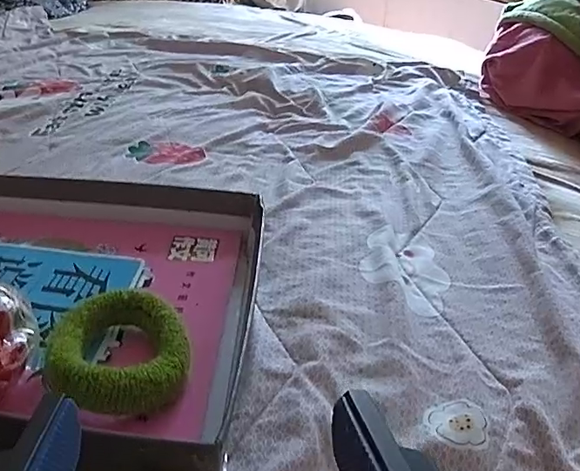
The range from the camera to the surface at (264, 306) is 31.7 cm.
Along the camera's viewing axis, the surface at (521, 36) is 87.2 cm out.
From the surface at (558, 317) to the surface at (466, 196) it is 19.8 cm.
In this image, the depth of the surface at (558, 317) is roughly 31.4 cm.
